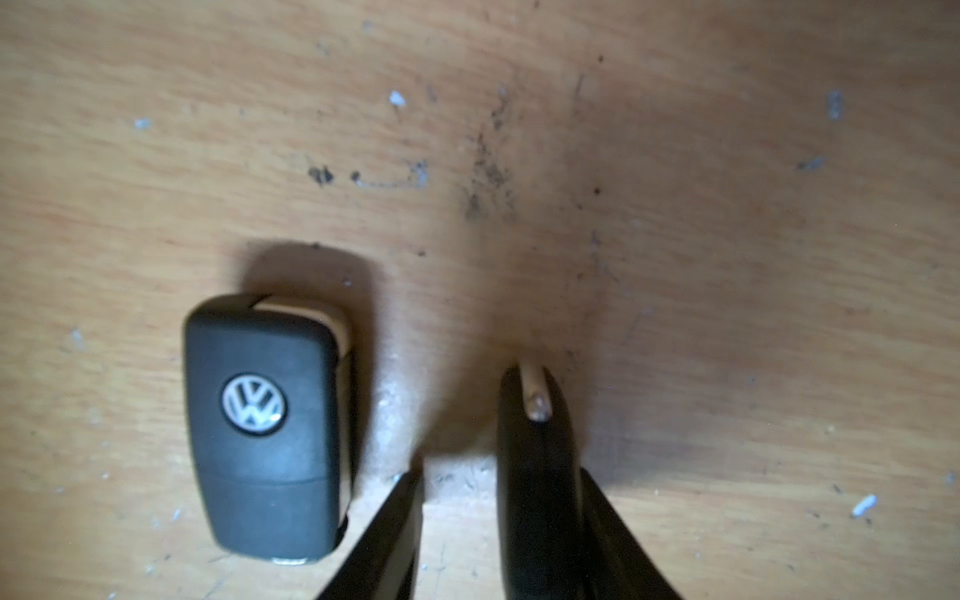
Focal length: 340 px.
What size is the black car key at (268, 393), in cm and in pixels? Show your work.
Physical span ~ 6.0 cm
Opposite edges: (268, 296), (268, 559)
Span in pixels = 559 - 296 = 263 px
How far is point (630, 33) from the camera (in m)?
0.067
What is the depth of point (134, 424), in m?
0.089
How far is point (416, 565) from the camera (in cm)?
9.3
